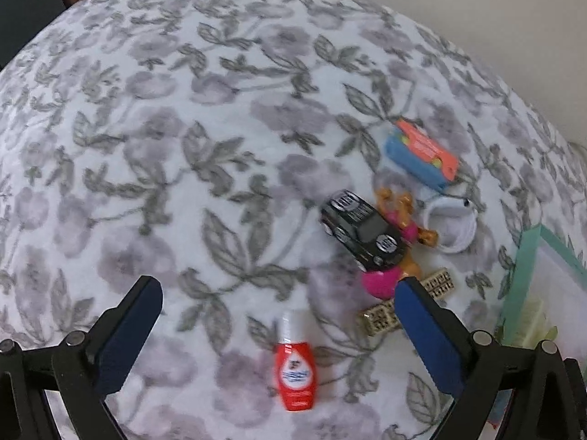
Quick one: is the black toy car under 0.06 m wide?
Yes
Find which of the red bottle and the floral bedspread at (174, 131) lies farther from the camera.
floral bedspread
